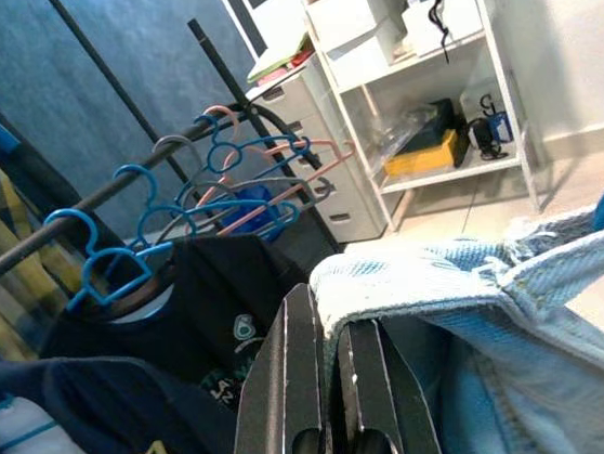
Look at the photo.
Operator: depth from camera for point (252, 292)
(1) 57.0 centimetres (2) 112.3 centimetres (3) 435.9 centimetres (4) 221.3 centimetres
Robot: (1) 57.0 centimetres
Operator: Between point (415, 49) and point (241, 336), what's the distance?
(1) 66.4 centimetres (2) 229.1 centimetres (3) 425.7 centimetres (4) 123.3 centimetres
Robot: (4) 123.3 centimetres
Operator: As seen in the photo, which lies farther from the camera: point (418, 16) or point (401, 292)?
(1) point (418, 16) (2) point (401, 292)
Robot: (1) point (418, 16)
Operator: What's the camera depth reading for point (241, 336)?
(1) 204.2 centimetres (2) 109.7 centimetres (3) 58.9 centimetres
Robot: (3) 58.9 centimetres
